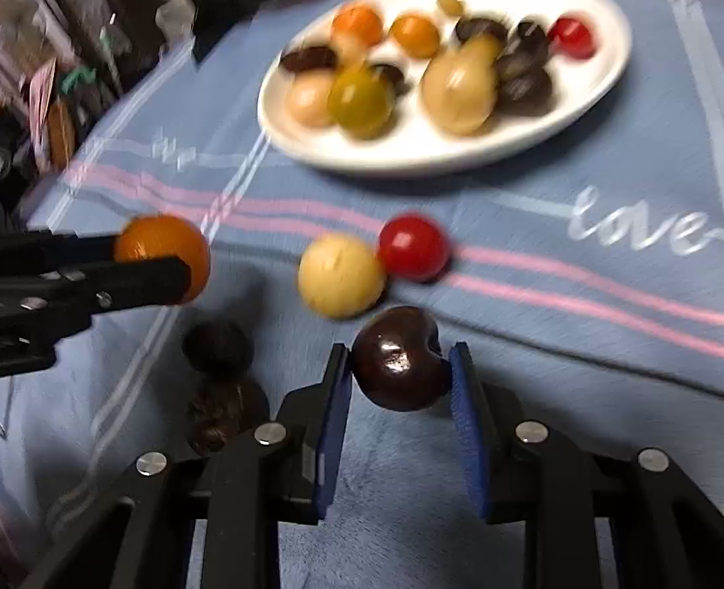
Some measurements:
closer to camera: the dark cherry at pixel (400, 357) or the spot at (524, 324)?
The dark cherry at pixel (400, 357), I think.
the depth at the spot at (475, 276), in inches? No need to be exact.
I'd say 7 in.
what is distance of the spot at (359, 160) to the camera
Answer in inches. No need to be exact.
7 in, roughly.
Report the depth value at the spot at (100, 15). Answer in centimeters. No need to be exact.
It's 110 cm away.
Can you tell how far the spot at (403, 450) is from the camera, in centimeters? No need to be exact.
Estimated at 15 cm.
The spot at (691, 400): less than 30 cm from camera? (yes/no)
Yes
